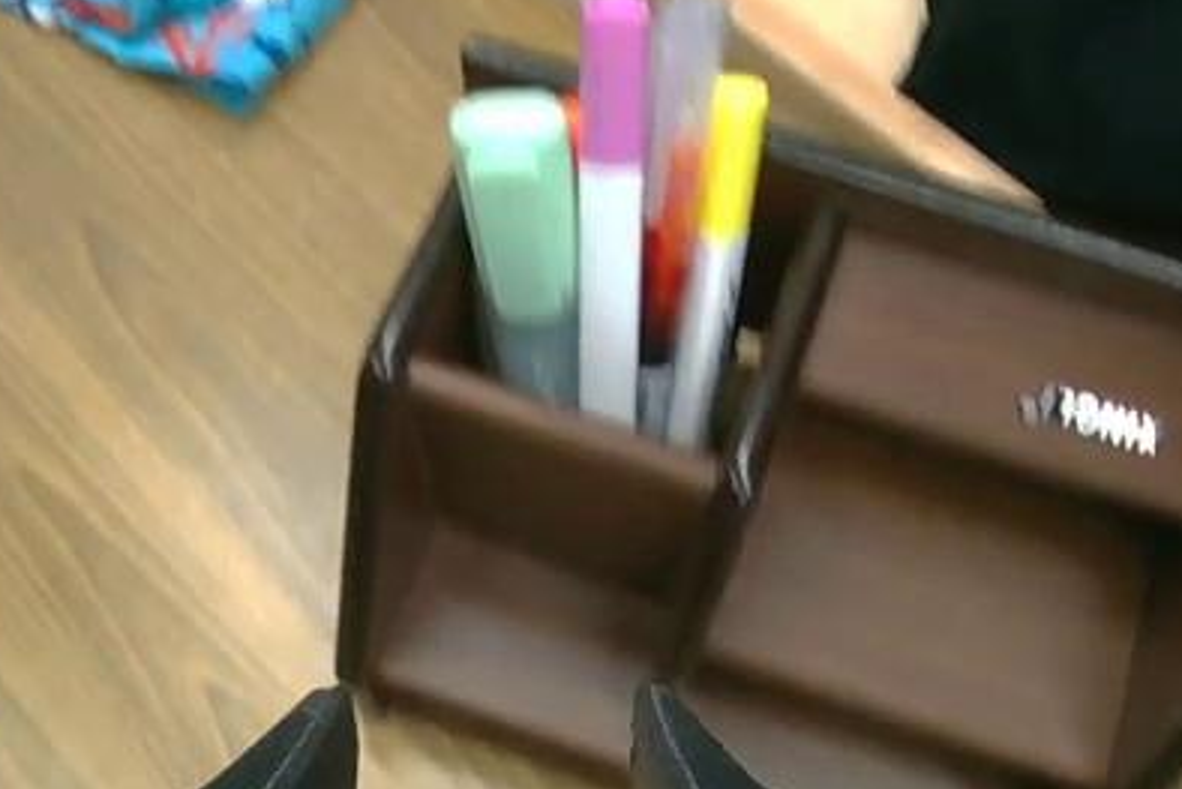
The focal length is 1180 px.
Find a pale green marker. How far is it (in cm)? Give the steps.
Pixel: (508, 133)
Endpoints: (475, 255), (573, 240)
Size in pixels = sqrt((573 - 475)^2 + (255 - 240)^2) = 99 px
Real size: about 2.0 cm
Distance = focal length * real size / size in pixels = 1180 * 2.0 / 99 = 23.8 cm
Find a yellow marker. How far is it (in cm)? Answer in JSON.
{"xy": [742, 97], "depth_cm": 22.9}
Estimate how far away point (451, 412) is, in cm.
24.5
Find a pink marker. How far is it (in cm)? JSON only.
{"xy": [613, 43], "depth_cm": 20.9}
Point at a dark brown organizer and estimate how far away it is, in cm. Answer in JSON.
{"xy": [961, 622], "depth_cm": 26.9}
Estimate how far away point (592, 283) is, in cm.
24.4
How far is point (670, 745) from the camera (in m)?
0.121
